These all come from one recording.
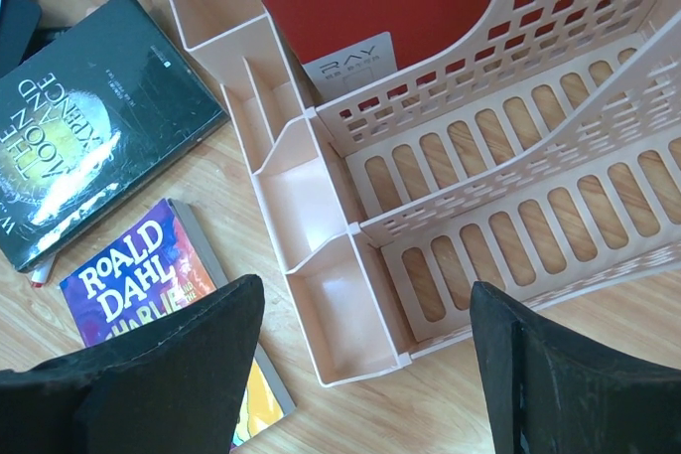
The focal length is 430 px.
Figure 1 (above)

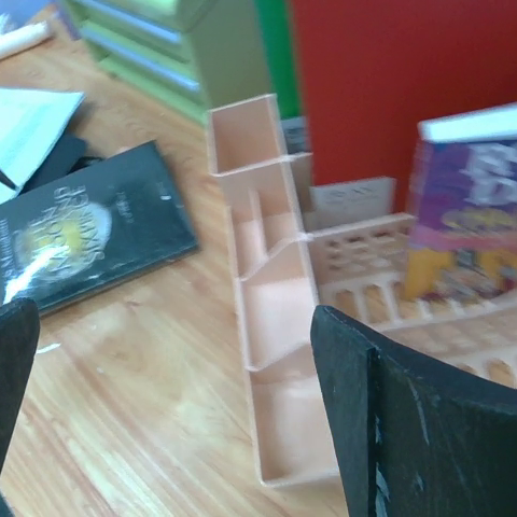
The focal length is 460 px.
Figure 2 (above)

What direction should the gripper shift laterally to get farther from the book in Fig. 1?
right

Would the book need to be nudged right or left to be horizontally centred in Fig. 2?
right

